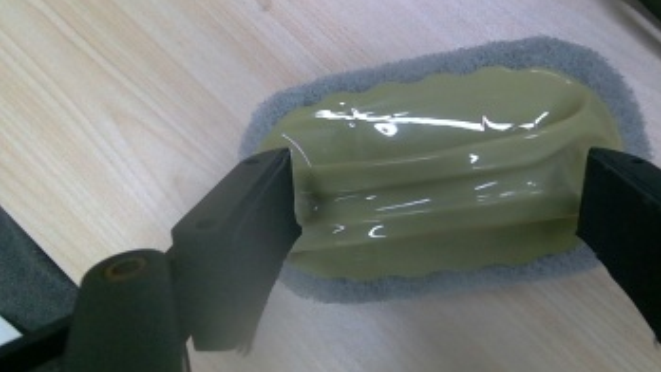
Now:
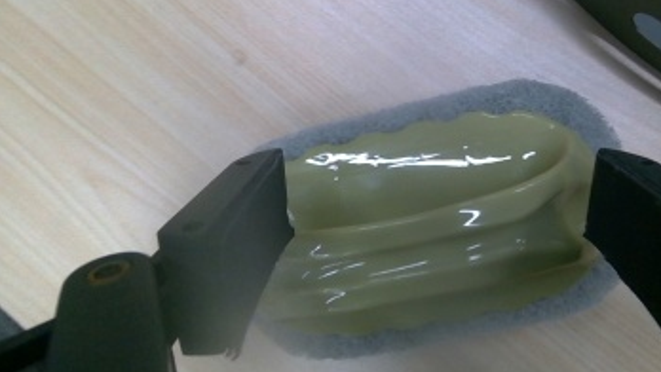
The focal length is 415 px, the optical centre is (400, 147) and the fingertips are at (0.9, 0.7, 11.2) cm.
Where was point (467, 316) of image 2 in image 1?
[472, 267]
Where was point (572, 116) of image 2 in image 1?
[591, 75]
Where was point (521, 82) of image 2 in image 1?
[542, 39]
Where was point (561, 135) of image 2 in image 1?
[578, 91]
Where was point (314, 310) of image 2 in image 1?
[323, 243]
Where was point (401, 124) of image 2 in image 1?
[419, 75]
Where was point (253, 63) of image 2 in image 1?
[277, 10]
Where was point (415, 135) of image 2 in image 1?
[431, 87]
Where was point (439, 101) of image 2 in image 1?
[458, 55]
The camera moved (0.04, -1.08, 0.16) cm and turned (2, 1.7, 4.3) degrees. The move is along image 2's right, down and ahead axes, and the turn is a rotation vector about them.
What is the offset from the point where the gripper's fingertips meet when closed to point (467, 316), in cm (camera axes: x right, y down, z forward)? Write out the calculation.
In image 1: (472, 267)
Lens distortion: small
With the camera's turn undone = (472, 267) rotated by (-2, -1.7, -4.3) degrees = (469, 277)
Disparity in y = 277 - 316 = -39 px
Pixels from centre = 277 - 147 = 130 px
Depth = (focal length * move down - pixels from centre * move ahead) / disparity = (415 * (-1.08) - 130 * 0.16) / (-39) = (-448.2 - 20.8) / (-39) = -469 / (-39) = 12.0 cm
Right of the camera = (x - centre x) * depth / focal length = (467 - 400) * 12.0 / 415 = 1.9 cm
Down from the camera = (y - centre y) * depth / focal length = (316 - 147) * 12.0 / 415 = 4.9 cm
Offset = (right, down, depth) - fingertips = (1.9, 4.9, 12.0) - (0.9, 0.7, 11.2) = (1.0, 4.2, 0.8) cm
Between the fingers? no
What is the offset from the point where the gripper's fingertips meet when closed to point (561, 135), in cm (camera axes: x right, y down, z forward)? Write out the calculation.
In image 1: (578, 91)
Lens distortion: small
With the camera's turn undone = (578, 91) rotated by (-2, -1.7, -4.3) degrees = (559, 94)
Disparity in y = 94 - 135 = -41 px
Pixels from centre = 94 - 147 = -53 px
Depth = (focal length * move down - pixels from centre * move ahead) / disparity = (415 * (-1.08) - (-53) * 0.16) / (-41) = (-448.2 - (-8.48)) / (-41) = -439.72 / (-41) = 10.7 cm
Right of the camera = (x - centre x) * depth / focal length = (561 - 400) * 10.7 / 415 = 4.2 cm
Down from the camera = (y - centre y) * depth / focal length = (135 - 147) * 10.7 / 415 = -0.3 cm
Offset = (right, down, depth) - fingertips = (4.2, -0.3, 10.7) - (0.9, 0.7, 11.2) = (3.3, -1.0, -0.5) cm
Between the fingers? maybe
